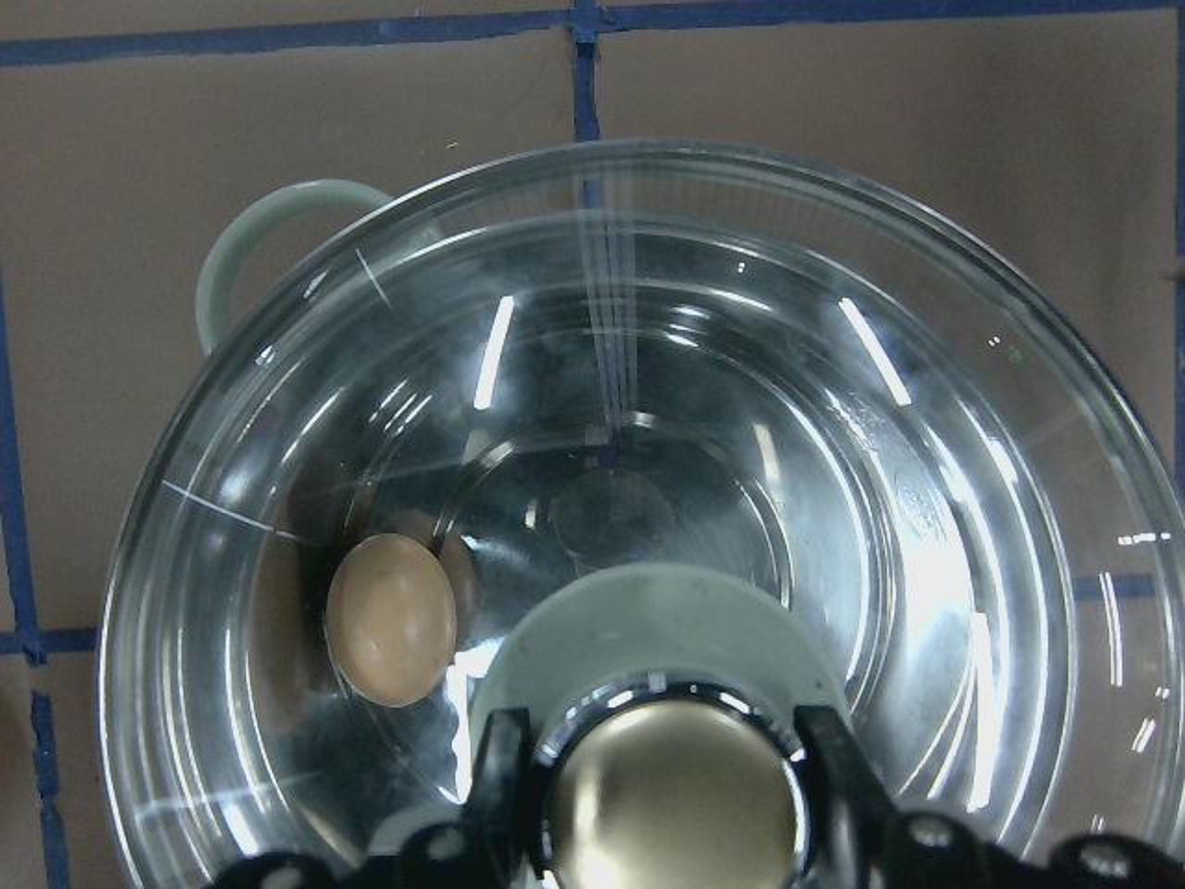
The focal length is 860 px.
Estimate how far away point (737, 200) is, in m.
0.192
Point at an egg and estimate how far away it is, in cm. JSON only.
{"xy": [389, 606], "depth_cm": 27.9}
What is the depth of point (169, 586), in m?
0.196
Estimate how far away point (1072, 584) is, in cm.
20.5
